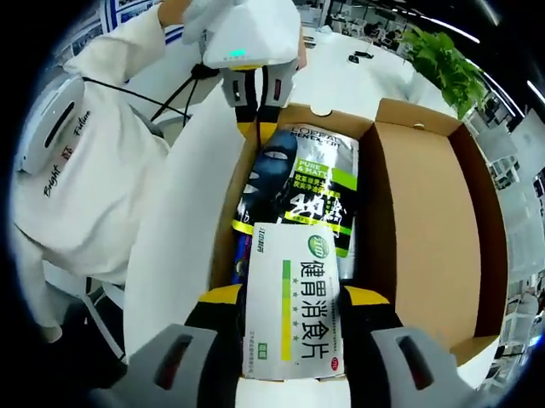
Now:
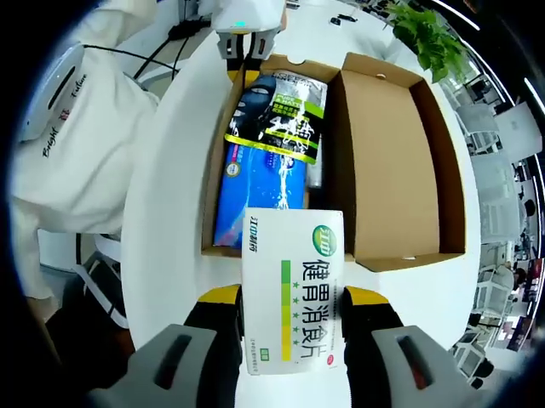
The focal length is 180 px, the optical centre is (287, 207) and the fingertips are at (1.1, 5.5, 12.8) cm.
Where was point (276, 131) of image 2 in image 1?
[298, 215]
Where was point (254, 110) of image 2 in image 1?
[270, 184]
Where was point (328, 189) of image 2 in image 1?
[362, 281]
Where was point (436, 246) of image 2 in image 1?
[472, 328]
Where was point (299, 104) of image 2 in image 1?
[326, 174]
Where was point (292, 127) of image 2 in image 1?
[318, 208]
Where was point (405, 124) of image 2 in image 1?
[448, 182]
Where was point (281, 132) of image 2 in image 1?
[304, 216]
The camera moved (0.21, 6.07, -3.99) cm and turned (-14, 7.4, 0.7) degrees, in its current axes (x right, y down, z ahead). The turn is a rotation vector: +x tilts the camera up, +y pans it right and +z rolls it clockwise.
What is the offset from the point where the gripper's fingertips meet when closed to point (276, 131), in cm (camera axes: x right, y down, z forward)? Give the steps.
In image 1: (298, 215)
Lens distortion: too large to triangulate
Depth by eye ≈ 21.0 cm
Right of the camera ≈ -1.3 cm
Down from the camera ≈ -9.5 cm
Offset = (right, down, depth) − fingertips = (-1.3, -9.5, 21.0) − (1.1, 5.5, 12.8) = (-2.4, -15.0, 8.2) cm
Would the fingertips close on that exact spot? no
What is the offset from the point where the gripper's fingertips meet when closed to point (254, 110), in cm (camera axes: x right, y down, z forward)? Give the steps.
In image 1: (270, 184)
Lens distortion: too large to triangulate
Depth by eye ≈ 20.6 cm
Right of the camera ≈ -4.3 cm
Down from the camera ≈ -12.6 cm
Offset = (right, down, depth) − fingertips = (-4.3, -12.6, 20.6) − (1.1, 5.5, 12.8) = (-5.4, -18.1, 7.8) cm
Would the fingertips close on that exact spot? no
